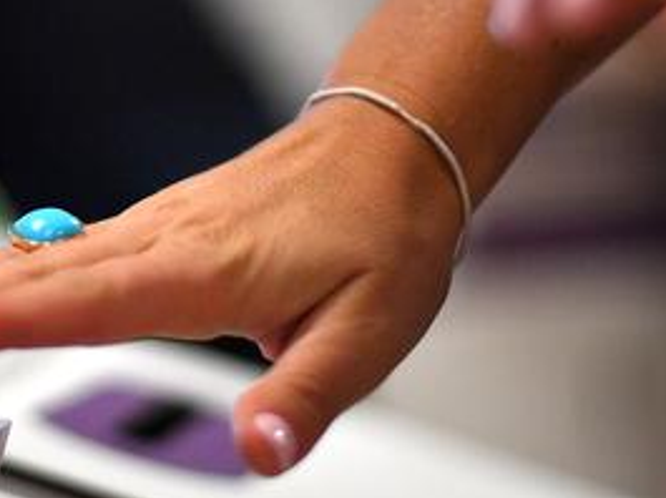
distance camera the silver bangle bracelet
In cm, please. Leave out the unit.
83.9
